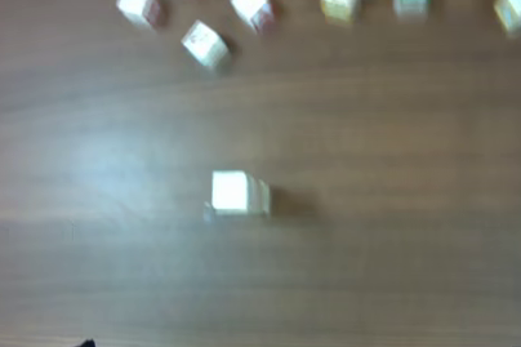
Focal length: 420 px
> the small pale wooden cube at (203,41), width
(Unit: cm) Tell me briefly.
3 cm, roughly.
